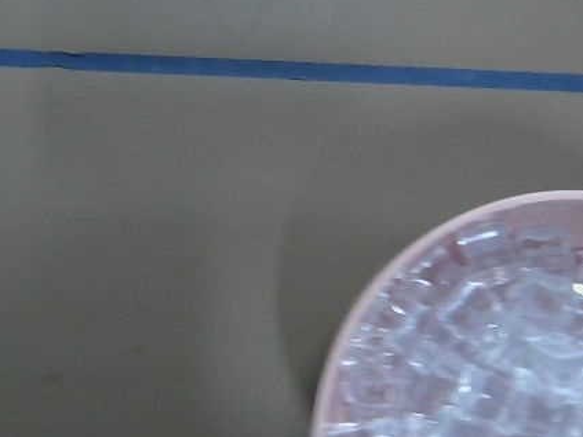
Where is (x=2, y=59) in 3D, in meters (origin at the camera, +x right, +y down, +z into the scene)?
(-0.157, -0.086, 0.331)

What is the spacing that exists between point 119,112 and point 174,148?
36mm

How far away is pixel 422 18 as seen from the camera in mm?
353

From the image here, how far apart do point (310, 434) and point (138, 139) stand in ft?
0.605

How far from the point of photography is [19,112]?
333mm

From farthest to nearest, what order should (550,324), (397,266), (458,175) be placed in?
(458,175), (550,324), (397,266)

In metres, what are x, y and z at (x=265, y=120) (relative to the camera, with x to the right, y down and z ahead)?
(-0.014, -0.054, 0.346)

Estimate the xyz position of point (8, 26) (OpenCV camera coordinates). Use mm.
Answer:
(-153, -104, 331)

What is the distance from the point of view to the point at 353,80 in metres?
0.350

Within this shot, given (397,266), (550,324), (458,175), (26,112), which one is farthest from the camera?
(458,175)

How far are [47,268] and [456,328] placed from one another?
21.1cm

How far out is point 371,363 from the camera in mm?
301

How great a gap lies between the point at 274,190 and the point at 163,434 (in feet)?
0.474

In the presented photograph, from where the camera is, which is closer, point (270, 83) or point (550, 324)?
point (550, 324)

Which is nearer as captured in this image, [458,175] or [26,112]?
[26,112]

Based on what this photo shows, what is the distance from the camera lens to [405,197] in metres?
0.354

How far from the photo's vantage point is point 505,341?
303 mm

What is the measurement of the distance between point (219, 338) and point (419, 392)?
0.107 m

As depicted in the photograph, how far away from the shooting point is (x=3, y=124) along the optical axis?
0.332m

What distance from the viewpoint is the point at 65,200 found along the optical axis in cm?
33.7

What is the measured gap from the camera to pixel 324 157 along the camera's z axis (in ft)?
1.147

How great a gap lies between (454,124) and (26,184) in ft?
0.772

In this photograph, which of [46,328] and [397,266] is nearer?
[397,266]
